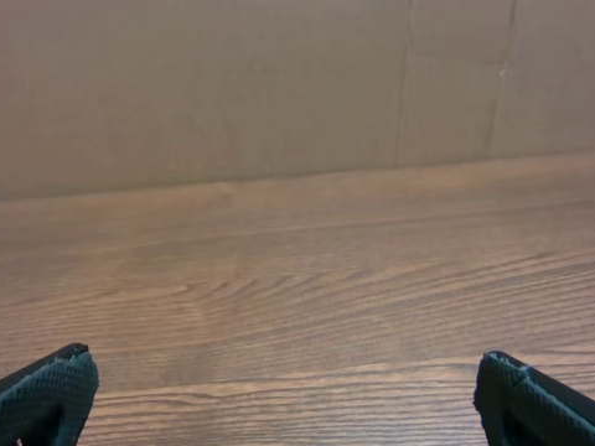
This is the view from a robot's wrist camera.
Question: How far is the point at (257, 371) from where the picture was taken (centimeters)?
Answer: 30.1 centimeters, roughly.

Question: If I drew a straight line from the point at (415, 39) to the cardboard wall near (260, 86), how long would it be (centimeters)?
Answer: That's roughly 21.7 centimeters.

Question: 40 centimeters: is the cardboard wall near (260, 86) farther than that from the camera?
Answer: yes

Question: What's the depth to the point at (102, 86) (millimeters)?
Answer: About 533 millimeters from the camera.

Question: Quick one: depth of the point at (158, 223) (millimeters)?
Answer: It's 507 millimeters away.

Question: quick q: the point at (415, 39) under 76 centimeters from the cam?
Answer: yes

